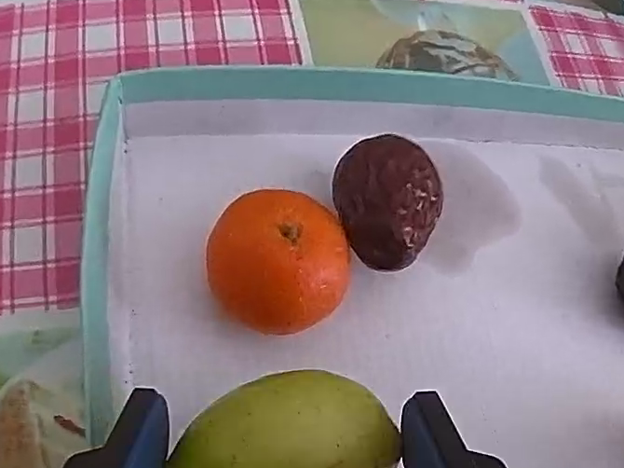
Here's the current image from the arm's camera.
> What gripper opening do I need for the orange at (276, 248)? Tell me briefly.
About 3.6 centimeters.
> Give me the range from the camera to the green fruit at (286, 455). Tell me briefly.
Maybe 10.2 centimeters.
